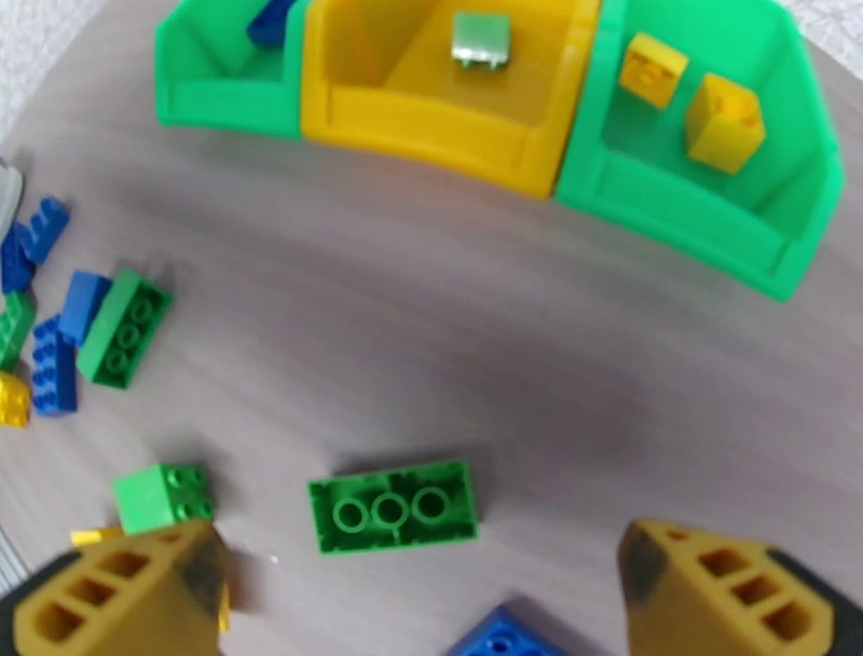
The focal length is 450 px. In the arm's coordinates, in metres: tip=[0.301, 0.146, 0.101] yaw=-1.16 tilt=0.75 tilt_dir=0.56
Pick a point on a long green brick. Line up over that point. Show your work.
Long green brick: pixel (392, 504)
Going straight down, the gripper lands at: (460, 511)
Error right in the image ~ -0.027 m
Error up in the image ~ 0.002 m
Image right, in the arm's axes = (cos(yaw), sin(yaw)) = (cos(-1.16), sin(-1.16)) = (0.399, -0.917)
Image up, in the arm's axes = (-sin(yaw), cos(yaw)) = (0.917, 0.399)
Move = error right * image right + error up * image up = -0.027 * (0.399, -0.917) + 0.002 * (0.917, 0.399) = (-0.009, 0.026) m
New position = tip + move = (0.301, 0.146) + (-0.009, 0.026) = (0.292, 0.172) m
Length of the move = sqrt((-0.009)**2 + 0.026**2) = 0.028 m
Lined up before moving (within 0.02 m)? 0.028 >= 0.02, so no
